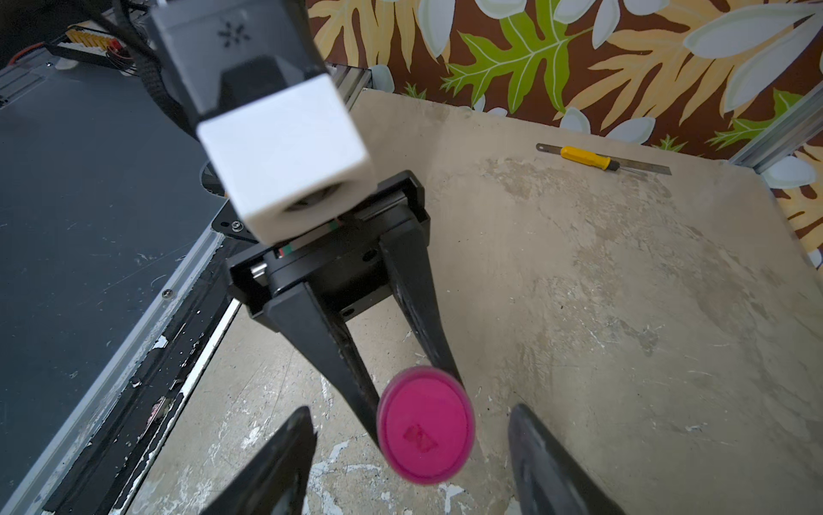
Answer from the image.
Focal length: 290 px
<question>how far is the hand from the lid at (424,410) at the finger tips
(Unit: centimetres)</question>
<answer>approx. 0.5 cm</answer>
